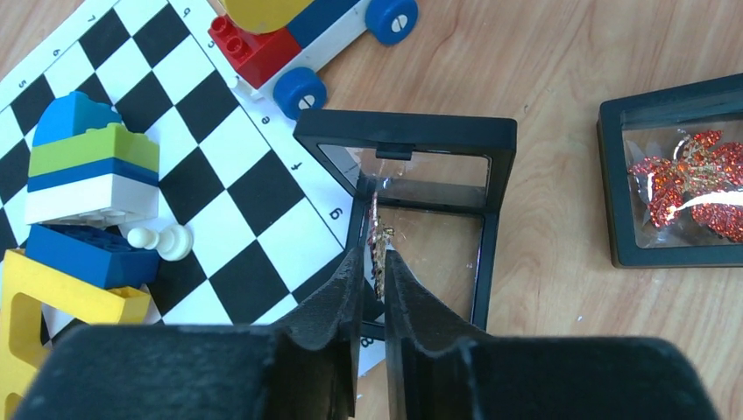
Which side edge of the frame is the white pawn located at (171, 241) closest to: right or left?
1) left 2) right
1

If fog creeps into the image from the top edge, which of the white pawn or the toy car is swallowed first?
1) the white pawn 2) the toy car
2

If pixels are streamed from the bottom row upward, does the white pawn arrive before the toy car?
1) no 2) yes
2

